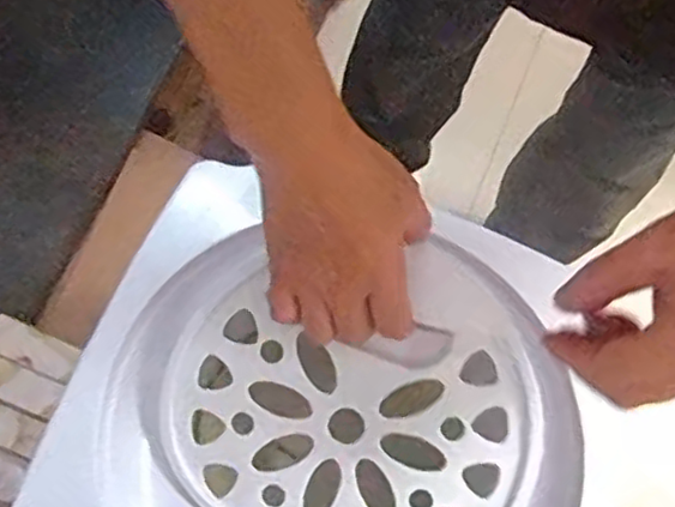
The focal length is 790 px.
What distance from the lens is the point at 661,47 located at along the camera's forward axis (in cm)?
59.5

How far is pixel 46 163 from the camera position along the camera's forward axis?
964 mm

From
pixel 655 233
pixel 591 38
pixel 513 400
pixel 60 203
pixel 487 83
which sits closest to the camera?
pixel 655 233

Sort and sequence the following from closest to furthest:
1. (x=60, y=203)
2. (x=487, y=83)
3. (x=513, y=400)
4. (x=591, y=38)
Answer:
(x=513, y=400)
(x=591, y=38)
(x=60, y=203)
(x=487, y=83)

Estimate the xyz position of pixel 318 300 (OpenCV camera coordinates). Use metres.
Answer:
(-0.011, 0.027, 0.463)

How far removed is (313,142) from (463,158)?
2.791ft

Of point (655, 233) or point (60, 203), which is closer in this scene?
point (655, 233)

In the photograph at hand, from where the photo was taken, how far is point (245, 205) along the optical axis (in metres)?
0.552

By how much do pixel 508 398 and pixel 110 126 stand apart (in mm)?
688

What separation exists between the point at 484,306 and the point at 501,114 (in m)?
0.791

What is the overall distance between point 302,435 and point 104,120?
629 millimetres

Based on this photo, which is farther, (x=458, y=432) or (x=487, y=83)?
(x=487, y=83)

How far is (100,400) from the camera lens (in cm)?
50.3

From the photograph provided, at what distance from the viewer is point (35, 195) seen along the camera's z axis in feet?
3.146

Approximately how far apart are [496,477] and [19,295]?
65.9 centimetres

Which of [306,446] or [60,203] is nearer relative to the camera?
[306,446]

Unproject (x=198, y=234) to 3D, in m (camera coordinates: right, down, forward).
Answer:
(-0.096, -0.013, 0.543)

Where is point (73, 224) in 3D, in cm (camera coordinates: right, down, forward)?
(-32.4, -3.5, 97.0)

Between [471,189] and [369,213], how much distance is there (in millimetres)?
826

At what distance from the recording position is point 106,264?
3.222 ft

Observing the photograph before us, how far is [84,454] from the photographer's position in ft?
1.613

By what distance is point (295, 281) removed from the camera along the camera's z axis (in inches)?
18.19

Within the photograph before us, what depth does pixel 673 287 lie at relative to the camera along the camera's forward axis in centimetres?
35.9
